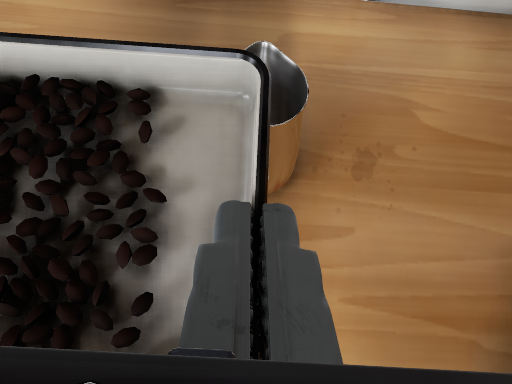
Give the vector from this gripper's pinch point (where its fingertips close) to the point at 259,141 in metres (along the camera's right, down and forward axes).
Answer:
(0.002, -0.030, 0.006)

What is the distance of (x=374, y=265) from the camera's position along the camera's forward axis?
43.3 centimetres

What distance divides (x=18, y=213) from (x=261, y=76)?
0.10 meters

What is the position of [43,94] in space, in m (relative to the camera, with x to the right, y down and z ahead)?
(-0.085, -0.039, 0.196)

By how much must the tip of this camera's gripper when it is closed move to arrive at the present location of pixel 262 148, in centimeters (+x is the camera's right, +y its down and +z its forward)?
(0.3, -2.7, 0.4)

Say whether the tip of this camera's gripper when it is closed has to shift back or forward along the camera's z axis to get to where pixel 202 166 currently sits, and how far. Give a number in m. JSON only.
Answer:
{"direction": "forward", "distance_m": 0.027}

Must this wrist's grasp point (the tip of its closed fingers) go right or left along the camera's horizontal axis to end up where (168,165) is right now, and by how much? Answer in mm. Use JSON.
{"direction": "left", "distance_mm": 33}

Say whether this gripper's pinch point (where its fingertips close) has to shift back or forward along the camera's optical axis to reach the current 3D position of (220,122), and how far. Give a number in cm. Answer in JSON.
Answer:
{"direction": "forward", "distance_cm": 3.6}

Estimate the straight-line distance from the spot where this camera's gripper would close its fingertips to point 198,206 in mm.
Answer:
29

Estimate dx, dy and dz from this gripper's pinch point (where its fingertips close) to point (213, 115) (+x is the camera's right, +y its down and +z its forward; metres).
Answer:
(-0.017, -0.044, 0.037)

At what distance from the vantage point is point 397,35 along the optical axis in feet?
1.80

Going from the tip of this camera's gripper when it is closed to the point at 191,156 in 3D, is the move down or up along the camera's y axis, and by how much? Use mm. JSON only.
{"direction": "up", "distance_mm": 26}

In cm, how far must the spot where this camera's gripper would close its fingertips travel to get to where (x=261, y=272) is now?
3.0

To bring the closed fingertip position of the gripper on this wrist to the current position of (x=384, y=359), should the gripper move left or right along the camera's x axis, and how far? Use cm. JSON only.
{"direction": "right", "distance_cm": 10.6}

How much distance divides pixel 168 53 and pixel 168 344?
10.6cm

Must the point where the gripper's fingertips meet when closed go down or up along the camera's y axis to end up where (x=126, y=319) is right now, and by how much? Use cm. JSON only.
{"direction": "down", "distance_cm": 3.0}

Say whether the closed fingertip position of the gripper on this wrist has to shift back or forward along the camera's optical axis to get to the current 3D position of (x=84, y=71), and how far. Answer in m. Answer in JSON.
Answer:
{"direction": "forward", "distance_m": 0.032}

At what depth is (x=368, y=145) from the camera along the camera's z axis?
48.4 cm

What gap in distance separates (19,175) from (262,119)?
94 millimetres

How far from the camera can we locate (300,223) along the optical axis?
44.3 centimetres
